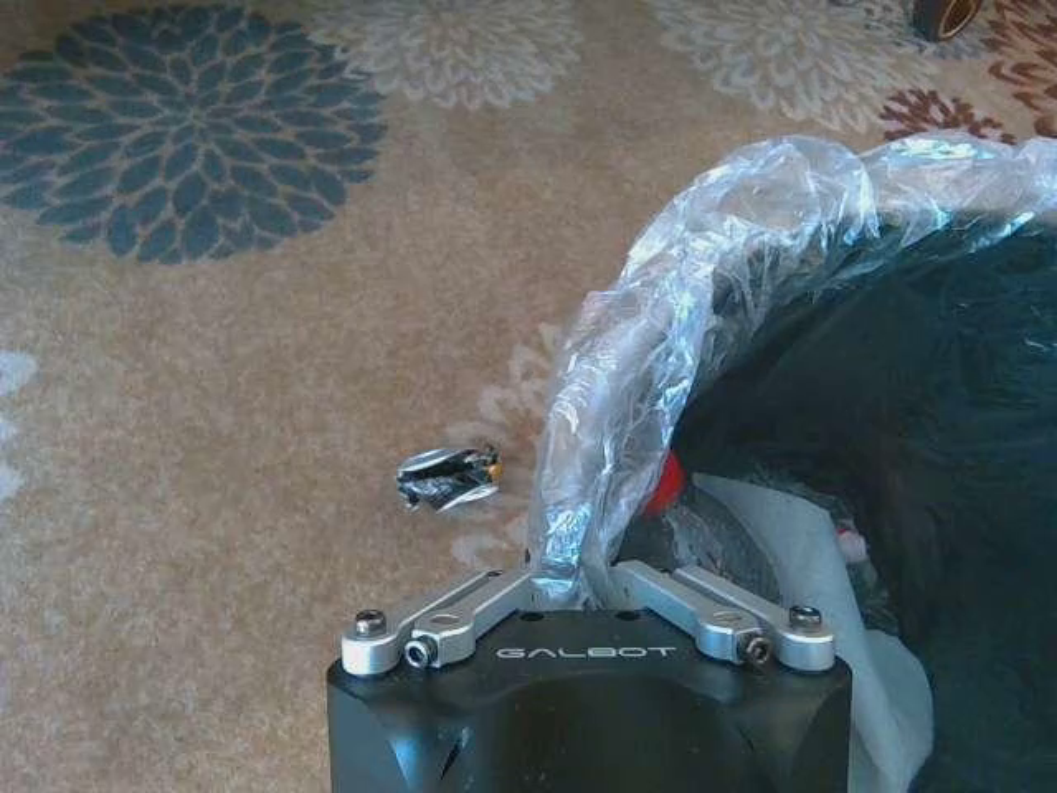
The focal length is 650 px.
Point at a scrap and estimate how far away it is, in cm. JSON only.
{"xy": [448, 476], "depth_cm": 47.6}
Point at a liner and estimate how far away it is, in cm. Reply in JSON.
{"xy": [694, 298], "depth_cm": 16.6}
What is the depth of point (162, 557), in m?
0.47
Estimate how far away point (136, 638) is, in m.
0.44
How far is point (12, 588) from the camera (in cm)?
44.2
